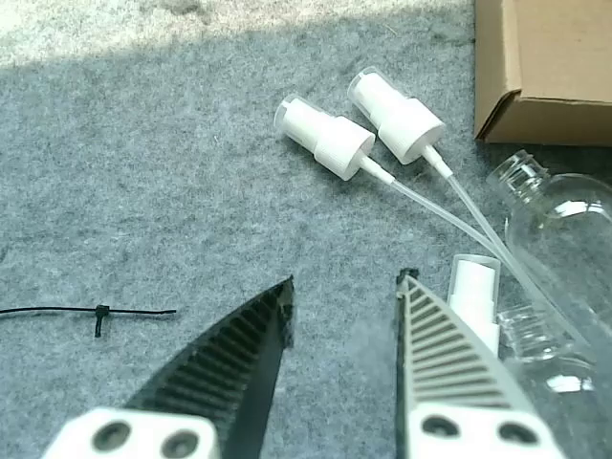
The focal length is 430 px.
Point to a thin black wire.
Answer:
(102, 310)

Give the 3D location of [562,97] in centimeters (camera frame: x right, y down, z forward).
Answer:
(8.7, -4.4, 14.6)

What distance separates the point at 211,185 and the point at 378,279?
0.088 m

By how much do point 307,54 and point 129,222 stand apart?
0.384 ft

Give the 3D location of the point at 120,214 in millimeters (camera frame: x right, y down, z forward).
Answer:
(-89, -7, 207)

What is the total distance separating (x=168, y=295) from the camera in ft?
0.645

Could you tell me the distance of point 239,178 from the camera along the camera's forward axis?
0.202m

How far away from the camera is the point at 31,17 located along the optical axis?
0.774 ft

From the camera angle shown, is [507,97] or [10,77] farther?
[10,77]

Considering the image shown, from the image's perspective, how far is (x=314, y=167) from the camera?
19.9 centimetres

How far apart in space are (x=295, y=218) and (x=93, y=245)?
3.84 inches

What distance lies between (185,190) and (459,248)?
0.127 metres

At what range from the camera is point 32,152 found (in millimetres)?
220

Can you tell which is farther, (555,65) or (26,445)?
(26,445)

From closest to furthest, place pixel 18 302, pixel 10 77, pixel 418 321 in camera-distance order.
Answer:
1. pixel 418 321
2. pixel 18 302
3. pixel 10 77

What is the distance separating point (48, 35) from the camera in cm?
23.2

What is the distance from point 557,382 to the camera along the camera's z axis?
145 millimetres

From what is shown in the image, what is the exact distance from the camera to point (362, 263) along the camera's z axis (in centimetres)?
18.8
